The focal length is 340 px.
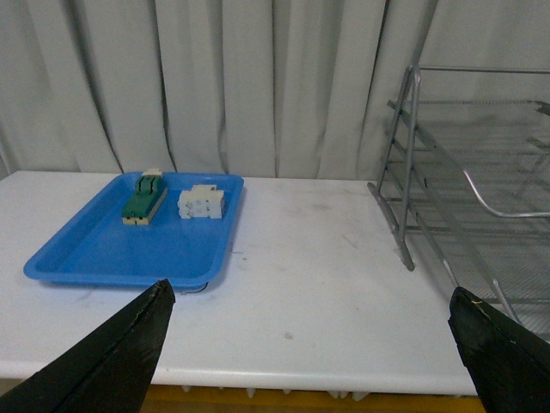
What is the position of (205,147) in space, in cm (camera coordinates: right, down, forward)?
(-14.3, -13.3, 71.0)

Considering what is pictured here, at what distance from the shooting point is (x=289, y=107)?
653mm

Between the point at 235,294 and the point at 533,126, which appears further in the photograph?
the point at 533,126

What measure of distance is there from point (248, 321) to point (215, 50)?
18.04 inches

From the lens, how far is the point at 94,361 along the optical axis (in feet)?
0.22

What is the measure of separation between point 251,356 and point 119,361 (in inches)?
13.04

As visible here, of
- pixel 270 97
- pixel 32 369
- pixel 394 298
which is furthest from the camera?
pixel 270 97

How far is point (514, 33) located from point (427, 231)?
39.3cm

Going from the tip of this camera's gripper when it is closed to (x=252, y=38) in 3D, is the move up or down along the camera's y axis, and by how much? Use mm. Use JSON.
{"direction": "up", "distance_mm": 318}

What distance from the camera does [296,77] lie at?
62.0 cm

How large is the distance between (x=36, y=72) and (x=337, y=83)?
56.4 centimetres

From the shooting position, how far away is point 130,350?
7.7cm

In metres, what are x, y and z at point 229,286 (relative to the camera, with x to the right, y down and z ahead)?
(-0.062, 0.102, 0.473)

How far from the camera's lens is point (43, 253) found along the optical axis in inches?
18.76

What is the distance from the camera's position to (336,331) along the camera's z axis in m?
0.41

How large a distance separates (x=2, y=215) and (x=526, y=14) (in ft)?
3.19

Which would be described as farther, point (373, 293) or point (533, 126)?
point (533, 126)

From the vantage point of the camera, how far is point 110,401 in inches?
2.79

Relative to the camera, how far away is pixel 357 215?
0.64 m

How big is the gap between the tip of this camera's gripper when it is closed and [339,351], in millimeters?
321

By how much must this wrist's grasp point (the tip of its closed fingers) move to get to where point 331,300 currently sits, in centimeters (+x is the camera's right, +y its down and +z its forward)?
(6.5, 9.6, 35.1)

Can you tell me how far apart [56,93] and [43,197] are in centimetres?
20.4

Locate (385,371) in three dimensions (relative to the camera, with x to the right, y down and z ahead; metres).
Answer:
(0.119, 0.171, 0.366)

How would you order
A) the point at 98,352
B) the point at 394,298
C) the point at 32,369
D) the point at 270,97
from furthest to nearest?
1. the point at 270,97
2. the point at 394,298
3. the point at 32,369
4. the point at 98,352

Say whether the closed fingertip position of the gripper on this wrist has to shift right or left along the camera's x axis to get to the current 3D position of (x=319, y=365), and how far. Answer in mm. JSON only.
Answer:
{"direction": "right", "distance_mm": 39}

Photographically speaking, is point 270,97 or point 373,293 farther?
point 270,97

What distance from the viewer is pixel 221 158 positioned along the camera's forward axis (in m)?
0.73
